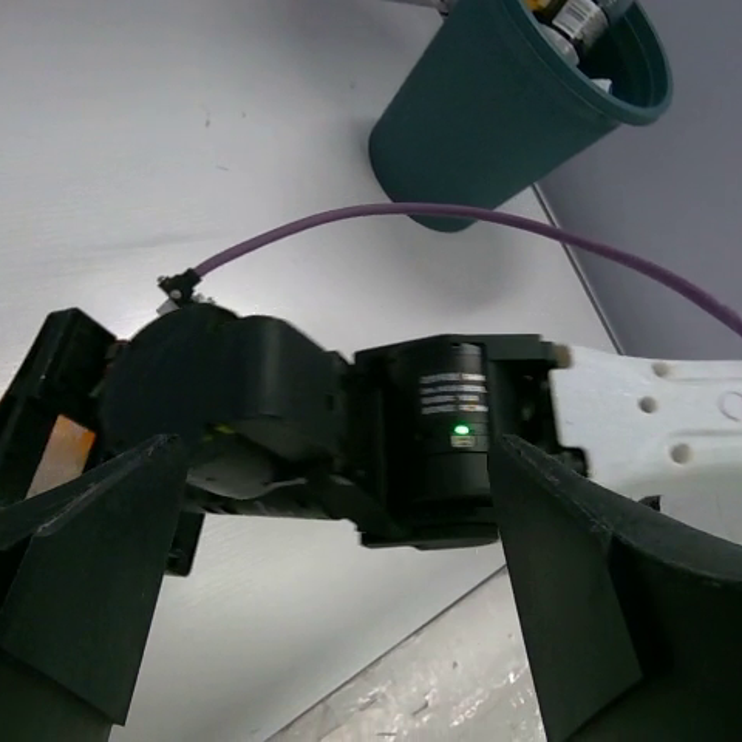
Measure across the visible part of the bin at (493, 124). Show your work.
Real span ~ 26.8 cm
Edge pixels: (390, 104), (670, 104)
Apparent span = 670 - 390 = 280 px
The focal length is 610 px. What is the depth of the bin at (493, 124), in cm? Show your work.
Distance = focal length * real span / apparent span = 610 * 26.8 / 280 = 58.4 cm
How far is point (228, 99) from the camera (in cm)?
59.9
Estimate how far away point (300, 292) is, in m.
0.564
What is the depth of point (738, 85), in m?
0.680
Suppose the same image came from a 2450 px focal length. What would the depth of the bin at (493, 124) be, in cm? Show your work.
Distance = focal length * real span / apparent span = 2450 * 26.8 / 280 = 234.5 cm
